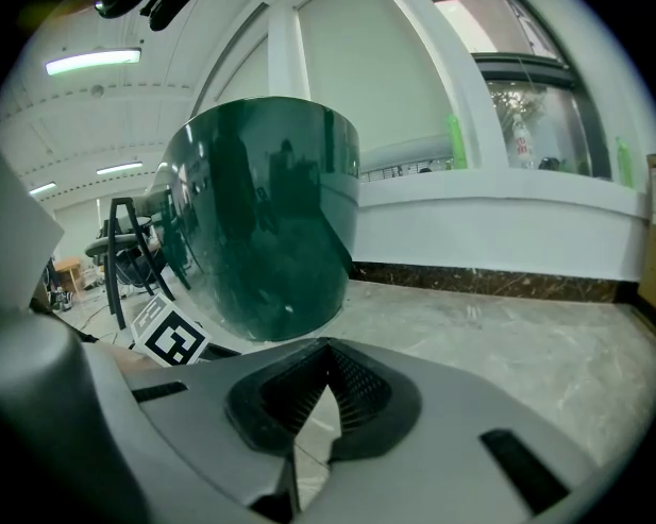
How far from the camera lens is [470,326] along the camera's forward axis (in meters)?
0.323

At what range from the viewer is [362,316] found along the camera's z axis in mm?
472

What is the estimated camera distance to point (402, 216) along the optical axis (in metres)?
0.540

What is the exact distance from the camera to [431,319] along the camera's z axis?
395mm

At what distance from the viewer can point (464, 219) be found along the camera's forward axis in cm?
41.5

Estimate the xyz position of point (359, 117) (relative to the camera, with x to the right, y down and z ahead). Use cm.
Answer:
(16.5, -74.2, 64.8)

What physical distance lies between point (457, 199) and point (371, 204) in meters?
0.305

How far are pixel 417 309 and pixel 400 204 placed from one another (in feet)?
1.197

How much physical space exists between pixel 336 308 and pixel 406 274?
0.321 meters

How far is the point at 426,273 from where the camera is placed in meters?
0.538

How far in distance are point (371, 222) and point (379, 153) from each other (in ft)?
1.277

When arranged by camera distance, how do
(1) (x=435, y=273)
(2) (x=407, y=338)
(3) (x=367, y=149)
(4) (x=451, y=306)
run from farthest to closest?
(3) (x=367, y=149), (1) (x=435, y=273), (4) (x=451, y=306), (2) (x=407, y=338)

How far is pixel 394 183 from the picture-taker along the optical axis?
20.34 inches

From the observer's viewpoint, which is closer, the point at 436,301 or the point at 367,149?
the point at 436,301

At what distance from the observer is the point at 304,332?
402 millimetres

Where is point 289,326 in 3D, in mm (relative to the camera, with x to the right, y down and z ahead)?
(-95, 162, 376)

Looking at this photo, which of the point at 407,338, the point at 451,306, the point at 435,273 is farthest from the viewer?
the point at 435,273

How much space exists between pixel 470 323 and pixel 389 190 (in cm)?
49.8

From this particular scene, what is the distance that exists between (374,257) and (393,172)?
0.526 meters

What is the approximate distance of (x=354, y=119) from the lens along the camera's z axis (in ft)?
2.188

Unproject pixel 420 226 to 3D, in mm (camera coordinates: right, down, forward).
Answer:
(325, -123, 512)

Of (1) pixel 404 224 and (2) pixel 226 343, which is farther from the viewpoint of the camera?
(1) pixel 404 224

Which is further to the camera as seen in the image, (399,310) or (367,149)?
(367,149)
